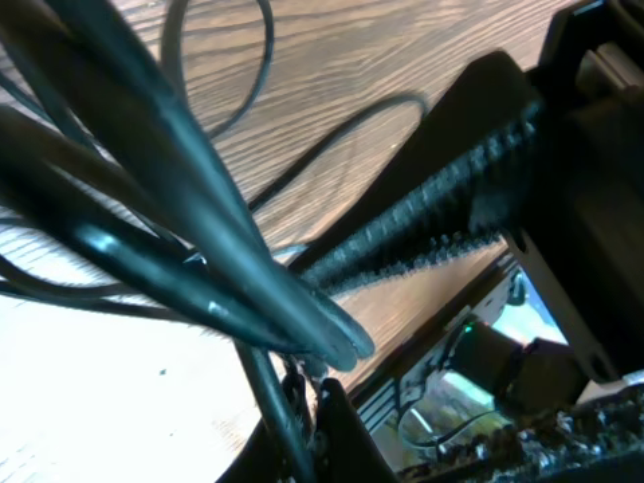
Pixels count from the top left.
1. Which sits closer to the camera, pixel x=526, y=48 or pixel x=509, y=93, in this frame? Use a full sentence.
Of pixel x=526, y=48 and pixel x=509, y=93, the camera is closer to pixel x=509, y=93.
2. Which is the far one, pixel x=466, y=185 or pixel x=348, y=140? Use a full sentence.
In terms of distance to the camera, between pixel x=466, y=185 and pixel x=348, y=140 the larger belongs to pixel x=348, y=140.
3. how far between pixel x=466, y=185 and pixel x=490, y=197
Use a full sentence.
Pixel x=466, y=185 and pixel x=490, y=197 sit about 1.3 cm from each other.
